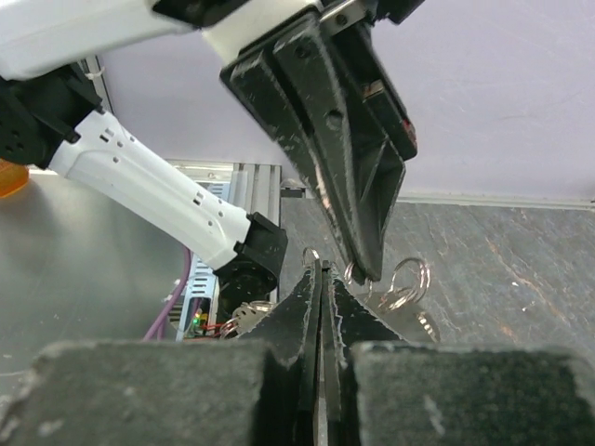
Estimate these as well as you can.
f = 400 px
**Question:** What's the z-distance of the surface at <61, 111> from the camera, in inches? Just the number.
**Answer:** 14

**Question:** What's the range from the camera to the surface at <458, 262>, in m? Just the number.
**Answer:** 0.65

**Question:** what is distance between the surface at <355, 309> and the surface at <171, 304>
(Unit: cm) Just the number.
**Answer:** 50

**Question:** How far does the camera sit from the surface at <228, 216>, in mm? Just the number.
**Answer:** 450

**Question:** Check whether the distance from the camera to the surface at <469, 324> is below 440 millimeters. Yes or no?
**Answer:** No.

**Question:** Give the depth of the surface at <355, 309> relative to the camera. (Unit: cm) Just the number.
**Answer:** 10

